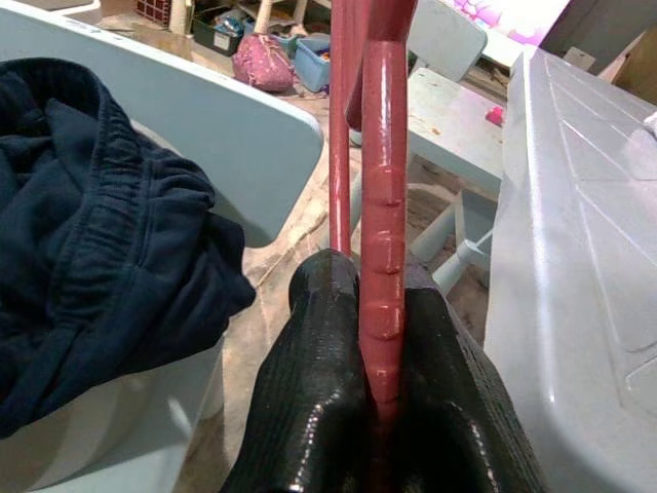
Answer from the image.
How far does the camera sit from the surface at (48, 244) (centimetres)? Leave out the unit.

24.1

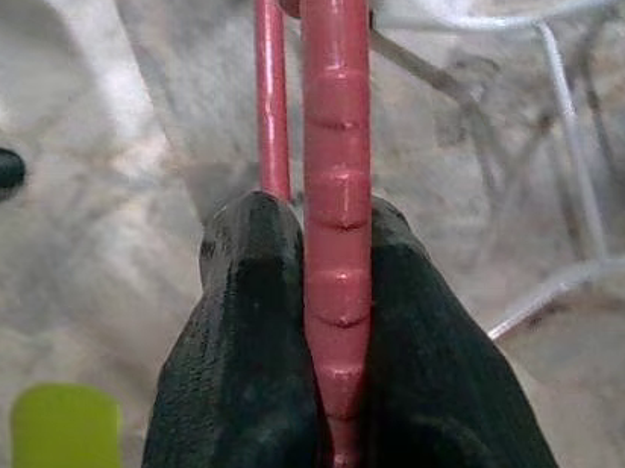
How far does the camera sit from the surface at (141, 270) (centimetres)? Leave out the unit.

73.0

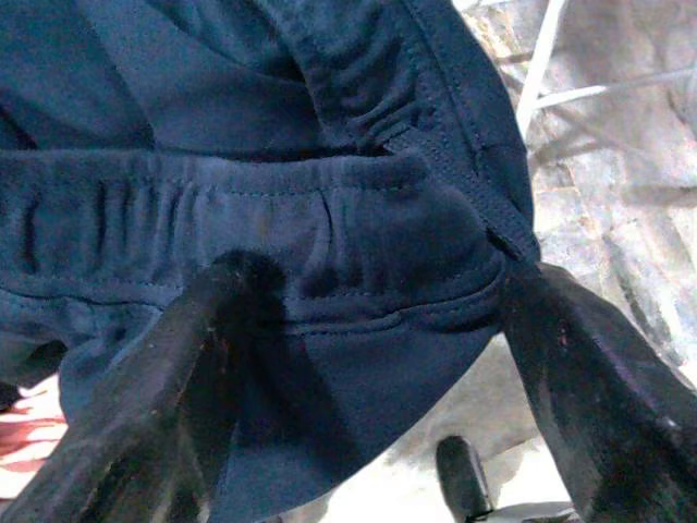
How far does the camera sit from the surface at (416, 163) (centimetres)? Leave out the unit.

9.5

